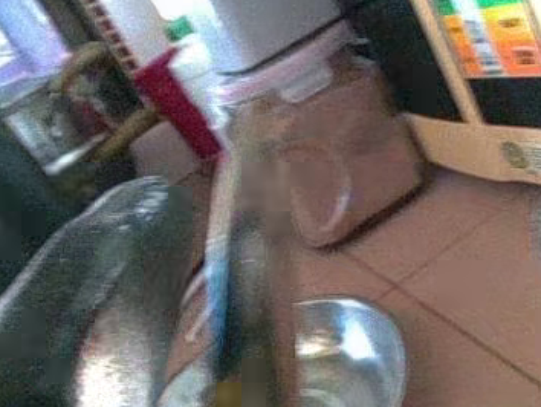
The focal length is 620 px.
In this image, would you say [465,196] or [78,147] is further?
[78,147]

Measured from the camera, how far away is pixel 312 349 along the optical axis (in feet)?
1.170

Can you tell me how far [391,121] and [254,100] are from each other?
10.0 cm

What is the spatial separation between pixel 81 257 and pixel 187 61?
0.505m

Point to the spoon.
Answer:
(251, 323)

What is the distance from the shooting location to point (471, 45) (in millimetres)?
324

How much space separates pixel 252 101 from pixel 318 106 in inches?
1.93

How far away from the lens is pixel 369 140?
43.6 cm

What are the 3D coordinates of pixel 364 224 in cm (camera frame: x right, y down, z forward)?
(7.0, 1.5, 45.5)

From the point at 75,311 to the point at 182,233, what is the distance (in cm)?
2.8

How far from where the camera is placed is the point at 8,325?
6.5 centimetres

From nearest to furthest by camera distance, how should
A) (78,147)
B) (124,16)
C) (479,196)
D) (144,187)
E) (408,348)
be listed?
(144,187) < (408,348) < (479,196) < (78,147) < (124,16)

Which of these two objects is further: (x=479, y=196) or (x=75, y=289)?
(x=479, y=196)

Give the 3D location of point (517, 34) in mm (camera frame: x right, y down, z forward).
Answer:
(121, -83, 289)

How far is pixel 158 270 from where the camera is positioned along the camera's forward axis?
0.082m

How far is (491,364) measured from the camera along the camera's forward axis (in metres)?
0.288

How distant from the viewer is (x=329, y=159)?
43.2cm

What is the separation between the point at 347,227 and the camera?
1.465 feet
